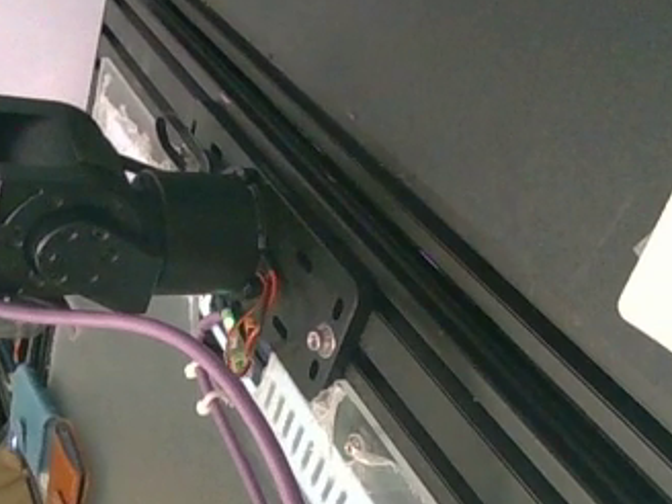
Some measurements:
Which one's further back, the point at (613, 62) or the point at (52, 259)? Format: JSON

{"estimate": "point at (52, 259)"}

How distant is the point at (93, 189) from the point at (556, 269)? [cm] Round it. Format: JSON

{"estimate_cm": 19}

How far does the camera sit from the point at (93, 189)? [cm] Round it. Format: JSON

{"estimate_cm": 33}

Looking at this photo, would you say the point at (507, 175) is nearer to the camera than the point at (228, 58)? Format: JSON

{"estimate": true}

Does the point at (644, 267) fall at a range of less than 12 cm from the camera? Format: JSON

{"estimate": false}

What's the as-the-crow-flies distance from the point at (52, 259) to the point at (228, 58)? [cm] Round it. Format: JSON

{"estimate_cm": 21}

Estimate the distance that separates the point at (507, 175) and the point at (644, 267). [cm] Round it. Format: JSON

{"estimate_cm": 7}

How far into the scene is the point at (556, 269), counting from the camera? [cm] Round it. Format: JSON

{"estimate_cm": 27}

